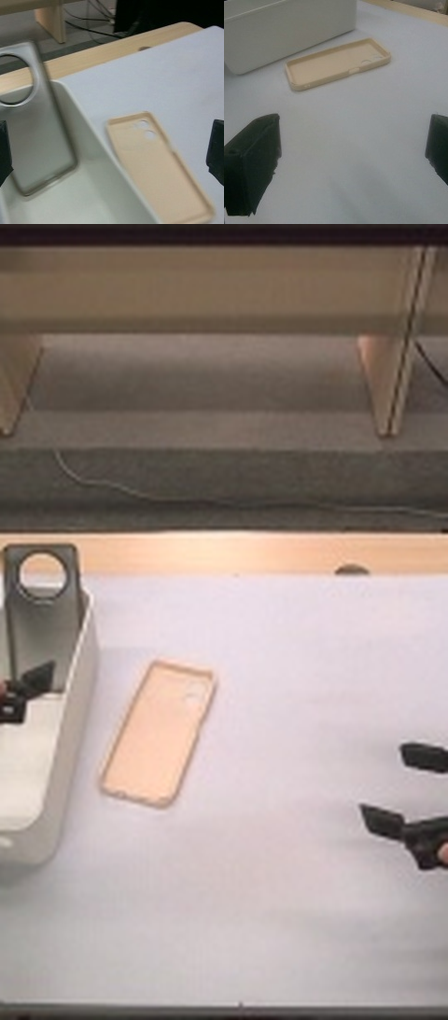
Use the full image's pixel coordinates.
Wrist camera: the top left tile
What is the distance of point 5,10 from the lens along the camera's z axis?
4.499ft

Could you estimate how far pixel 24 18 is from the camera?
209.8 cm

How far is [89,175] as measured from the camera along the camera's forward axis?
0.253 metres

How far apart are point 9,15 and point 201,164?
8.138 feet

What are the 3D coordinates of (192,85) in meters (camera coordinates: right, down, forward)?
(0.160, -0.053, 0.421)

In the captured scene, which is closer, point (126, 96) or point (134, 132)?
point (134, 132)

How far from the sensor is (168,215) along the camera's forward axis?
24.1 centimetres

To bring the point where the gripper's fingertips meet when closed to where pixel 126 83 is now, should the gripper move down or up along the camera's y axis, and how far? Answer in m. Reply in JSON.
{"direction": "up", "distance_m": 0.064}

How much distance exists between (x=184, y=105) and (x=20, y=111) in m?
0.281

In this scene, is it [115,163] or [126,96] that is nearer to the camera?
[115,163]

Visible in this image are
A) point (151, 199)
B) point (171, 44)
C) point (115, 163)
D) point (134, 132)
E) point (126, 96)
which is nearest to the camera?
point (115, 163)

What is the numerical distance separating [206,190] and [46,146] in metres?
0.210

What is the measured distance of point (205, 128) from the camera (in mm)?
344

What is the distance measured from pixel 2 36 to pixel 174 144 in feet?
6.651

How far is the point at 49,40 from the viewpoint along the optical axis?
1811 millimetres

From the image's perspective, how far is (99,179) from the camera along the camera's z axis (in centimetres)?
22.8

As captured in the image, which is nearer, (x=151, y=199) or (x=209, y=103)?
(x=151, y=199)

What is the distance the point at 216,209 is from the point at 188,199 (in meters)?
0.033

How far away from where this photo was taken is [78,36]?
189.3 cm

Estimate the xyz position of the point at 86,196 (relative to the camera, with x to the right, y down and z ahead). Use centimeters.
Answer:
(-3.1, 10.2, 24.1)

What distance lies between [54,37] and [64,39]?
0.146m

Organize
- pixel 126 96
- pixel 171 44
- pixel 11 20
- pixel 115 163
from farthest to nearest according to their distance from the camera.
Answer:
pixel 11 20 > pixel 171 44 > pixel 126 96 > pixel 115 163

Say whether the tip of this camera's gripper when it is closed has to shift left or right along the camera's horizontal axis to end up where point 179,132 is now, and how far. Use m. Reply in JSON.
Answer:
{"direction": "right", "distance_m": 0.108}

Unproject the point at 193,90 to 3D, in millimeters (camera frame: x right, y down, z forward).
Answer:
(157, -41, 409)

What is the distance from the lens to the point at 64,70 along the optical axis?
1.478 feet

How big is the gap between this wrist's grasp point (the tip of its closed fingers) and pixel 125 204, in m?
0.108

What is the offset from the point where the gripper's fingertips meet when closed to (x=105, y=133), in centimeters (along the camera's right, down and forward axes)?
(-0.8, 2.5, 19.9)
